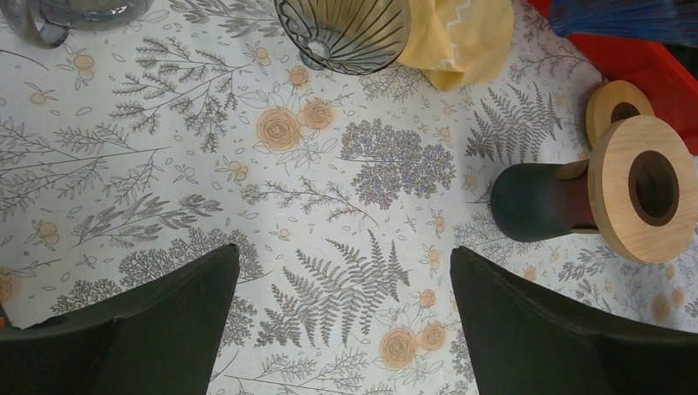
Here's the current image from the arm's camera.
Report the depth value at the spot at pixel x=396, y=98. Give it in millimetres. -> 384 millimetres.
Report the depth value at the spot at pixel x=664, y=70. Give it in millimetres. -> 436 millimetres.
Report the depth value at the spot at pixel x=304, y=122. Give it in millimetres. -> 347 millimetres.
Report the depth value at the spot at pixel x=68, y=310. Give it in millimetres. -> 270 millimetres.
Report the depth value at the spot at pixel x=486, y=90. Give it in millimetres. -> 426 millimetres.
